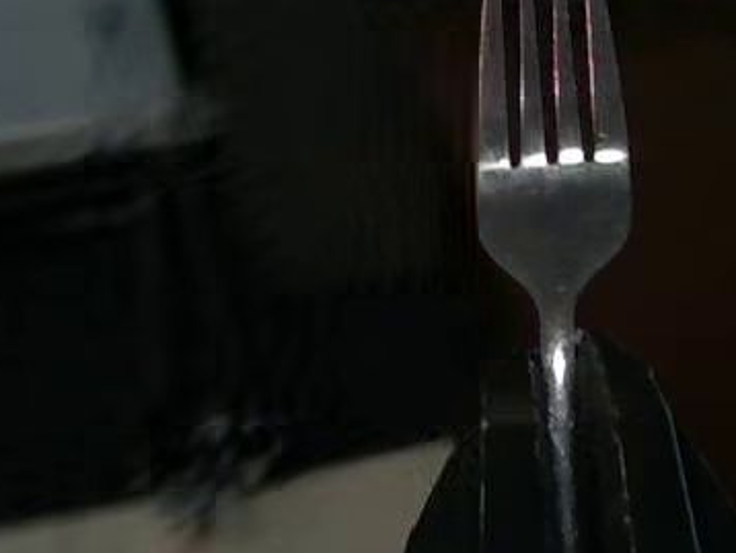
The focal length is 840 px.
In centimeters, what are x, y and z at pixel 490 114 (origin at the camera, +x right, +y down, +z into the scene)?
(1.9, -2.5, 13.0)

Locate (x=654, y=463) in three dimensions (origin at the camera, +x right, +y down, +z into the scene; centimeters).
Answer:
(2.7, 1.8, 7.8)

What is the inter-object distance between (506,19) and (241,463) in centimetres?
91.5

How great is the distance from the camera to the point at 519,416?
3.51 inches

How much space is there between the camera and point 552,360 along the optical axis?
104 mm

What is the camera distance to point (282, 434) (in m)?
1.005

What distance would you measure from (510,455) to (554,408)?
0.015 m

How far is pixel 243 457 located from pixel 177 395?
11.3 cm

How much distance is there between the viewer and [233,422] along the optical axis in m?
0.990

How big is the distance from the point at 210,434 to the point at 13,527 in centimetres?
25.1

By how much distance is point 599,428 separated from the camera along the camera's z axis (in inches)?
3.37

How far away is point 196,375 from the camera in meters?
1.061

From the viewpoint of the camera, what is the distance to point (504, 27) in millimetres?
135

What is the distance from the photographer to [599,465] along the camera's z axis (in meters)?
0.081

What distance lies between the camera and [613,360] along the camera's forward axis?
94 mm

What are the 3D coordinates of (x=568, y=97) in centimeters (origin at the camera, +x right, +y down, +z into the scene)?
(3.1, -2.7, 12.5)
